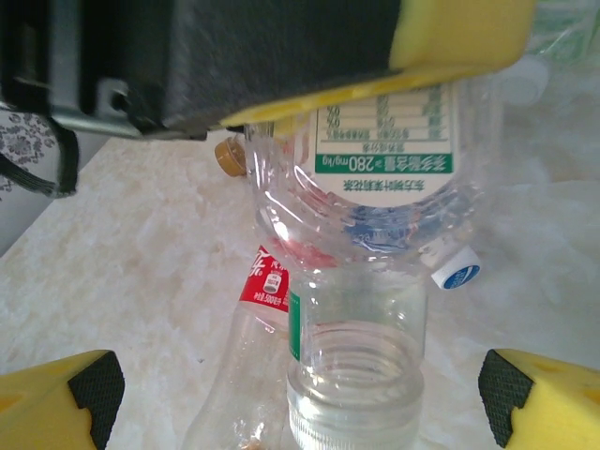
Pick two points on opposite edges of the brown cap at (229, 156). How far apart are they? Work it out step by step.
Actual span ≈ 4.0 cm
Opposite edges: (227, 138), (232, 176)
Span in the image = √((232 − 227)² + (176 − 138)²) = 38 px
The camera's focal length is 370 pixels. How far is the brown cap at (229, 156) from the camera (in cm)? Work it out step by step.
Distance = focal length × actual span ÷ span in the image = 370 × 4.0 ÷ 38 = 38.9 cm
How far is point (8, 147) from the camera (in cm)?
56.4
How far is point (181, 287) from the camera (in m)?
0.367
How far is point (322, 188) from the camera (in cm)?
8.0
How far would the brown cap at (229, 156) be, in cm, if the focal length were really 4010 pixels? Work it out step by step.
Distance = focal length × actual span ÷ span in the image = 4010 × 4.0 ÷ 38 = 422.1 cm
